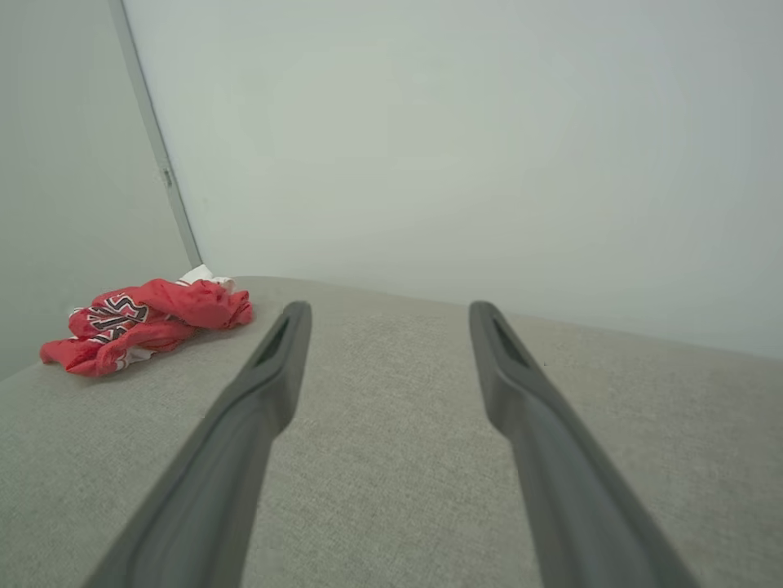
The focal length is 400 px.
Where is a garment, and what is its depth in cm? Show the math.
Location: (139, 319)
Edges: (130, 287), (154, 352)
Apparent size = √((154 - 130)² + (352 - 287)²) = 69 px
Physical size ≈ 7.4 cm
Depth = focal length × physical size / apparent size = 400 × 7.4 / 69 = 42.9 cm
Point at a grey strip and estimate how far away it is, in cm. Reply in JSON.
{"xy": [124, 27], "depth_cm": 82.7}
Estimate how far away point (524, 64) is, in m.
0.49
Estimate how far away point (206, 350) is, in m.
0.43
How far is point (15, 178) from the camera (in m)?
0.70
